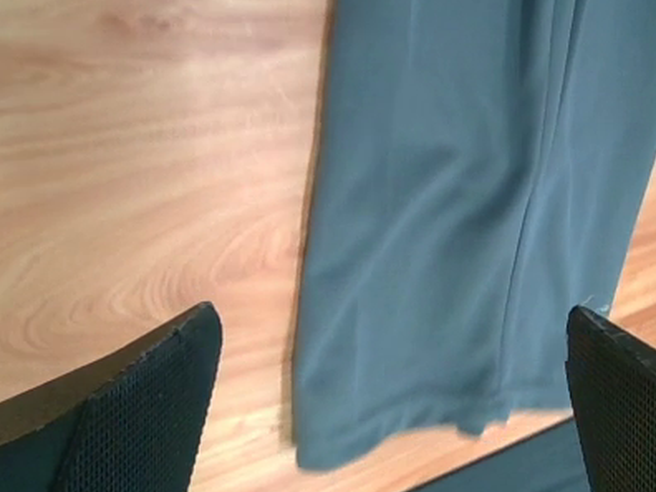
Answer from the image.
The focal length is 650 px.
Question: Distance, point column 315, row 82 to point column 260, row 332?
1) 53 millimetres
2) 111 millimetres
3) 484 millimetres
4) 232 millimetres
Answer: 2

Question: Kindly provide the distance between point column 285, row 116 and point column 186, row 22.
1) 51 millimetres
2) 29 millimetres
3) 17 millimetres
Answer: 1

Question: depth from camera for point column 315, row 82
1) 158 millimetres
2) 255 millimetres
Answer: 2

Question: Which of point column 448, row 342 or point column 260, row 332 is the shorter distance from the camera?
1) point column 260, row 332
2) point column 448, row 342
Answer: 1

